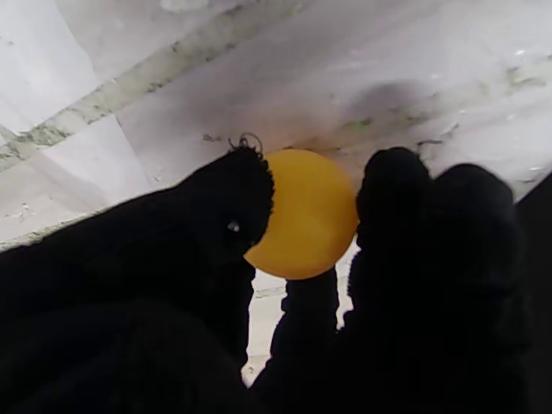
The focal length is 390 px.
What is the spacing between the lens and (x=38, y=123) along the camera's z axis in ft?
0.42

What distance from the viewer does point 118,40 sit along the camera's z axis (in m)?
0.10

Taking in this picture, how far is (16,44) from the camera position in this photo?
0.10 m

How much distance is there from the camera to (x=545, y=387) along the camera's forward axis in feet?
0.38

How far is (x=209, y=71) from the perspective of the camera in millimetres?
108

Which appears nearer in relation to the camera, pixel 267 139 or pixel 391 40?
pixel 391 40

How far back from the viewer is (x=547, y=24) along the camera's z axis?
92mm

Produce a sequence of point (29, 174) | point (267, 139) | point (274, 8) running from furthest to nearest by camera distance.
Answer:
point (29, 174)
point (267, 139)
point (274, 8)

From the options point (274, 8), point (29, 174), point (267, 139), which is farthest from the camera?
point (29, 174)

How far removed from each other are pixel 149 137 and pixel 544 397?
0.466 feet

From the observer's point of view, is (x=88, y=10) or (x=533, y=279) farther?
(x=533, y=279)

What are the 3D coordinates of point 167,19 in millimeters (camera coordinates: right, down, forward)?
(-27, -47, 97)

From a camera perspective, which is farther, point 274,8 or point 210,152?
point 210,152

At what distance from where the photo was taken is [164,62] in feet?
0.35

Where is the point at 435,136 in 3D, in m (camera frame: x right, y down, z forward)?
(0.048, -0.021, 0.120)

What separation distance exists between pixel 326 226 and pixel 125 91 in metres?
0.07

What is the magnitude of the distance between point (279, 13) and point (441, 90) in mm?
48

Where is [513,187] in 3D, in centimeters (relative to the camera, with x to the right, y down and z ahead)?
(7.9, -0.7, 13.5)

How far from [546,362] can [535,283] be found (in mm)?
23

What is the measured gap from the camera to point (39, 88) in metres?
0.12

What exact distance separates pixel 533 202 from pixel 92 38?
145 mm

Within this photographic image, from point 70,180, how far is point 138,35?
75mm

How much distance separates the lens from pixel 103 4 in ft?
0.31
